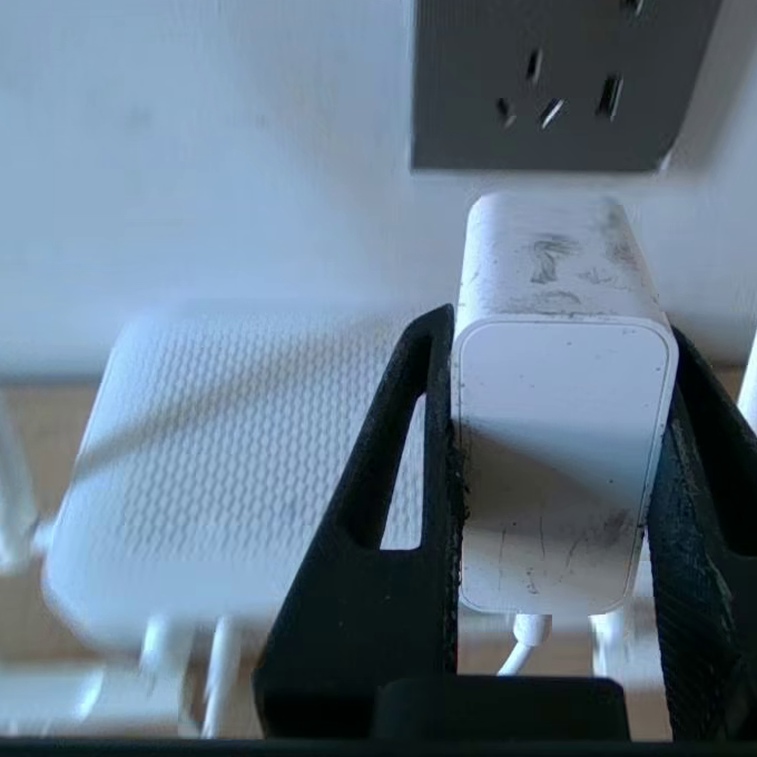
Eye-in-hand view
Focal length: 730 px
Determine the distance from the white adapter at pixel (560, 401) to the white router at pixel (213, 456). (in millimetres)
185 millimetres.
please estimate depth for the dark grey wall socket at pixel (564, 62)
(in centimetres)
22.3 centimetres.
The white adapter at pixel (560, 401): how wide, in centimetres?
3.0 centimetres.
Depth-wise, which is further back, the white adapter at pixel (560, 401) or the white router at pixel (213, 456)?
The white router.
